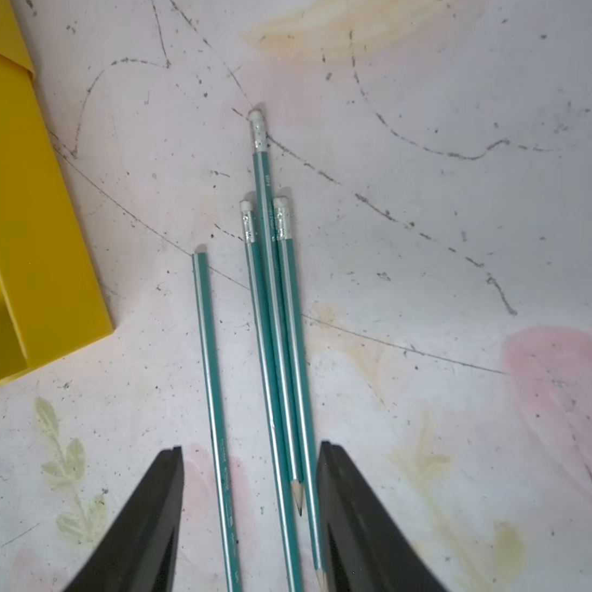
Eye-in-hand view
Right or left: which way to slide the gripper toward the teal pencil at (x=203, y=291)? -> Left.
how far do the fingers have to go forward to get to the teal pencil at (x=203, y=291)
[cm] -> Approx. 9.9 cm.
